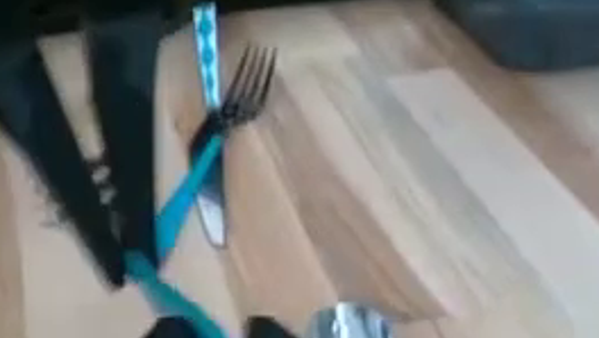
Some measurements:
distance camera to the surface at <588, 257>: 34.9 cm
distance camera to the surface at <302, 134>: 41.0 cm
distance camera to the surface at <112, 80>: 15.5 cm
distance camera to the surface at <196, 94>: 43.7 cm
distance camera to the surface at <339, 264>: 33.2 cm
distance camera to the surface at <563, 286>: 33.3 cm
